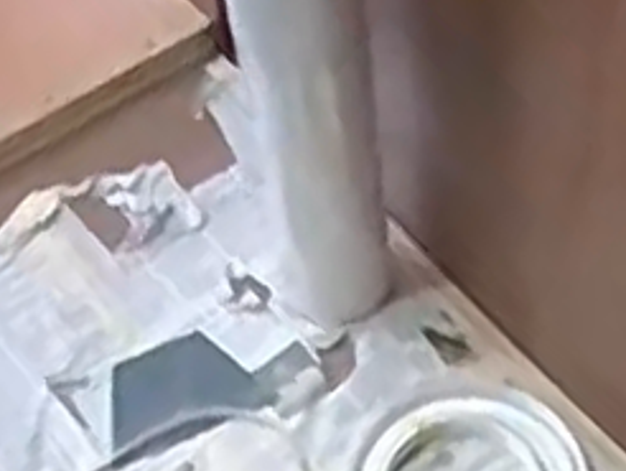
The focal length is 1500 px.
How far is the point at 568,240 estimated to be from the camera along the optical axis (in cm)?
110.0

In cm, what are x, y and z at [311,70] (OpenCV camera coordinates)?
(-0.1, -12.7, 115.5)

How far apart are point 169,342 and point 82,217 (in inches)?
7.89

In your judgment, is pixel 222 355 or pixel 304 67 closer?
pixel 304 67

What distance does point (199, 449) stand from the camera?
4.153ft

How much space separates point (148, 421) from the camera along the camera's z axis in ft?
4.23

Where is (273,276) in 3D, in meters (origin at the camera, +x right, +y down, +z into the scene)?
(-0.035, 0.037, 1.362)

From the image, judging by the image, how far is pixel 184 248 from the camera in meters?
1.45

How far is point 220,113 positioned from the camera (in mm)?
1498

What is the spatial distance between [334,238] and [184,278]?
220 mm

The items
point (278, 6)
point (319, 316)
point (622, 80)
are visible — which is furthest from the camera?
point (319, 316)

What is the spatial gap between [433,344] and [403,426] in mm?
120

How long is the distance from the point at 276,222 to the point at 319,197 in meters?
0.14

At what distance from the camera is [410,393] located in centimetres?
127.8

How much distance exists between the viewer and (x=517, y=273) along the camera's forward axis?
3.851ft

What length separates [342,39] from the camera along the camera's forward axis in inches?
44.33

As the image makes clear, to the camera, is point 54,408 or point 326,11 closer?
point 326,11

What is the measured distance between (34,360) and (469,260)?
45.2 cm

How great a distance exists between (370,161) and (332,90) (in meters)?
0.07

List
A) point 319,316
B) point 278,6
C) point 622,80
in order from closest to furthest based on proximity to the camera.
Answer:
point 622,80 → point 278,6 → point 319,316

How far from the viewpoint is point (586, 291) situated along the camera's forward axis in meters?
1.11

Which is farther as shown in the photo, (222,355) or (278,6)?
(222,355)

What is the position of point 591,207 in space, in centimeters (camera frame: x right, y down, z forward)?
(19.5, -2.0, 104.4)
